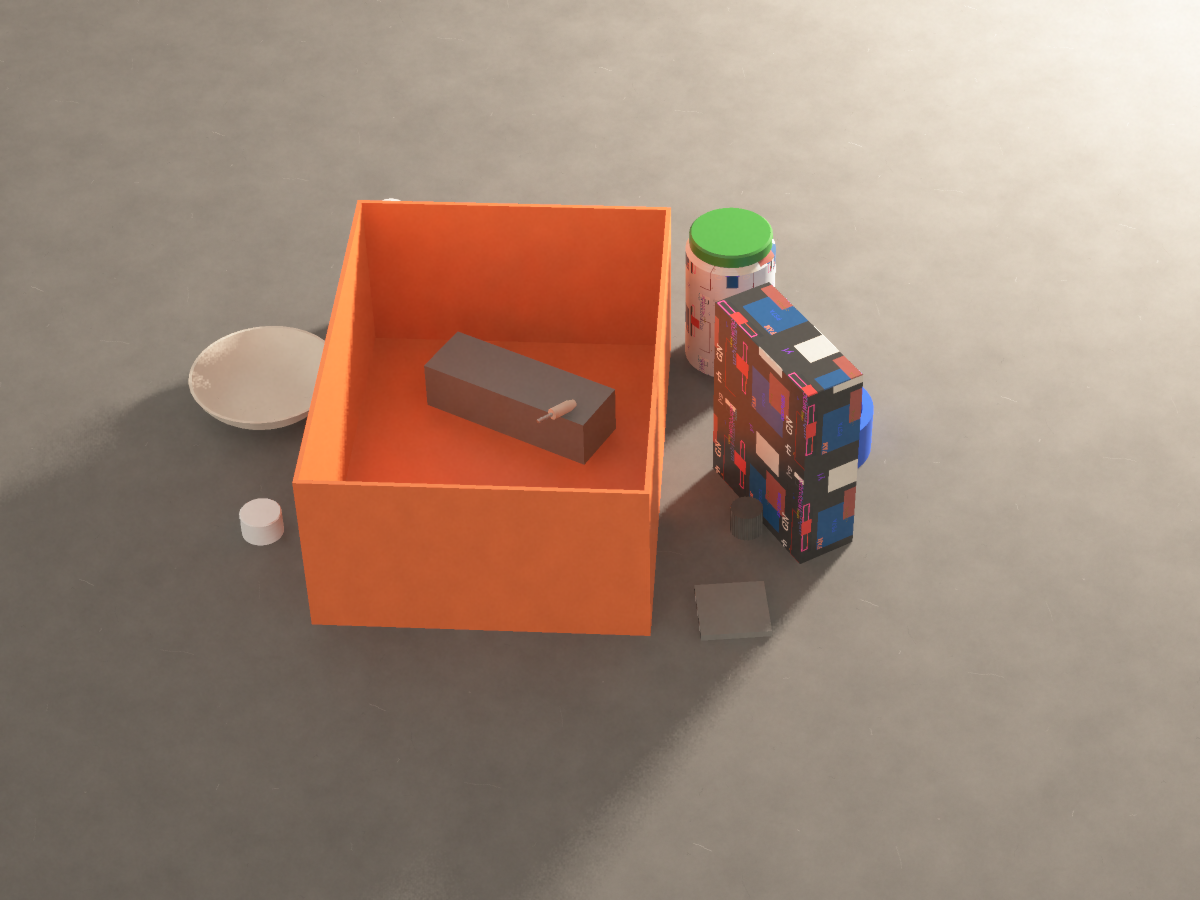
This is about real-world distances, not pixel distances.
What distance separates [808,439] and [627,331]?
0.371 m

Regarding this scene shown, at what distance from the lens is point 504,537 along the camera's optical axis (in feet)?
7.027

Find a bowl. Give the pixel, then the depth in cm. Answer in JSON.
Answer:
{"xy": [258, 377], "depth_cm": 247.7}

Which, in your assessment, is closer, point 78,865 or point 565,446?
point 78,865

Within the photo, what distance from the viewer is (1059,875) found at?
78.97 inches

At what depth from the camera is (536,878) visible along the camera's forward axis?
79.28 inches

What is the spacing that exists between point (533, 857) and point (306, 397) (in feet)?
2.013

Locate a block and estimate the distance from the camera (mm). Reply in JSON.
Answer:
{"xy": [520, 397], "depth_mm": 2372}

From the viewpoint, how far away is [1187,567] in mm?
2261

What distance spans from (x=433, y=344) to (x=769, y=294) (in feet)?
1.366

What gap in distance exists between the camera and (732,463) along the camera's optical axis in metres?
2.326

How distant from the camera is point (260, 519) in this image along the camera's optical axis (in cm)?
229.5

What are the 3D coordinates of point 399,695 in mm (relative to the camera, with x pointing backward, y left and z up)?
(-2164, 172, -211)

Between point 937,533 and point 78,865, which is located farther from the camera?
point 937,533

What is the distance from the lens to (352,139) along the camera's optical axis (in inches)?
109.57

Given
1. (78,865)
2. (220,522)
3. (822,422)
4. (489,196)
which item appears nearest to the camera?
(78,865)

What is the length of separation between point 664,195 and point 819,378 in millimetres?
590

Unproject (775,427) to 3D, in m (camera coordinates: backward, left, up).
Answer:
(-2.217, -0.154, 0.020)

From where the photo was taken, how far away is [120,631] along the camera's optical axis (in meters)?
2.227
